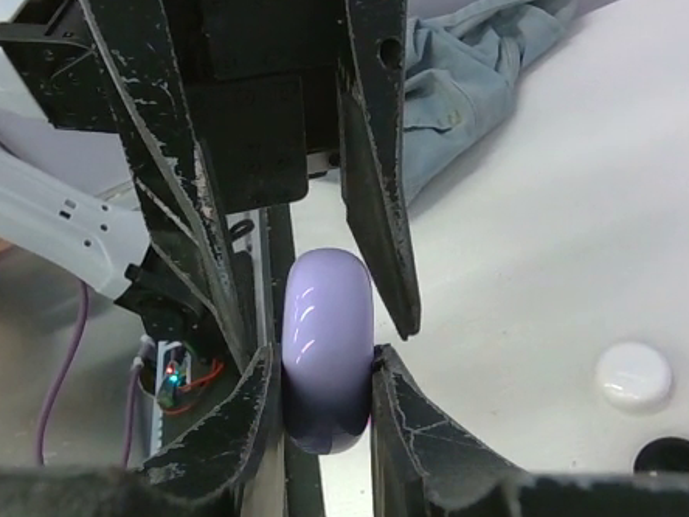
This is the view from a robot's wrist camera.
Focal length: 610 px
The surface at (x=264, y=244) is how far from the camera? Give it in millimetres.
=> Around 663mm
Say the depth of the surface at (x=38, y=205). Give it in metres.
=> Around 0.45m
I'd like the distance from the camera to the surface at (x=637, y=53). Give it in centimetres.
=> Around 61cm
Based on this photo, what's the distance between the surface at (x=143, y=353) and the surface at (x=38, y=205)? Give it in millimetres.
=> Around 229mm
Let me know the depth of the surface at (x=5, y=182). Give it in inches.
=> Around 17in
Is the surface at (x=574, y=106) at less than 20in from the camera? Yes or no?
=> No
